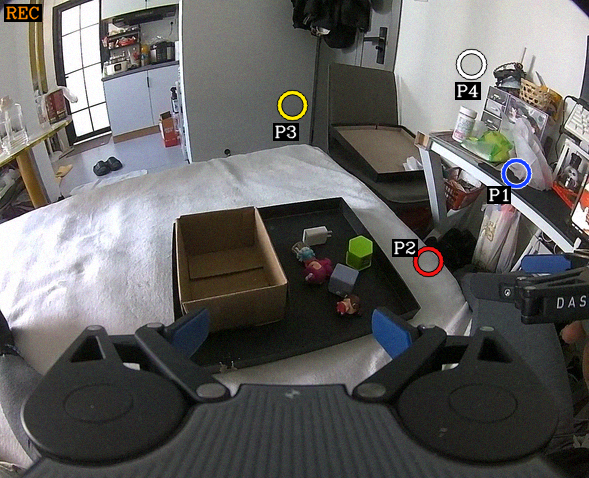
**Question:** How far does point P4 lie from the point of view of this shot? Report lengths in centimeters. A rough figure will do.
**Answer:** That's 66cm.

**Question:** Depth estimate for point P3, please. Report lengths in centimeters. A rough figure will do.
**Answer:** 175cm.

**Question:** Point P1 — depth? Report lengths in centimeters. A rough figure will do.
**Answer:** Close to 43cm.

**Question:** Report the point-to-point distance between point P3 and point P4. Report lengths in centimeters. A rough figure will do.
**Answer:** Just about 131cm.

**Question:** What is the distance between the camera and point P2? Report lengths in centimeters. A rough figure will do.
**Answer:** I'd estimate 55cm.

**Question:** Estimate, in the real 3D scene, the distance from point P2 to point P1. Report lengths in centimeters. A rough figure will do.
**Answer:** The distance is about 29cm.

